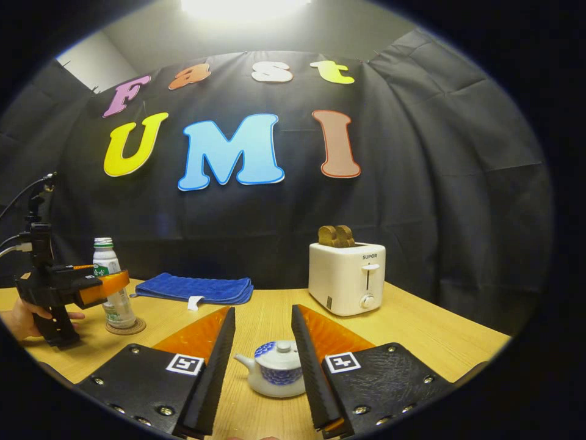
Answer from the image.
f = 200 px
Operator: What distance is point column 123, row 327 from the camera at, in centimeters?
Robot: 19.2 centimeters
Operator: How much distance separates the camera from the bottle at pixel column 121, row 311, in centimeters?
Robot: 20.1 centimeters
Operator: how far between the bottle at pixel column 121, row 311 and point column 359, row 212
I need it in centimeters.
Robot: 70.9 centimeters
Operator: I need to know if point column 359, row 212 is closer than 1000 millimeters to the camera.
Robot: yes
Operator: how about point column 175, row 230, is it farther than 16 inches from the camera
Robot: yes
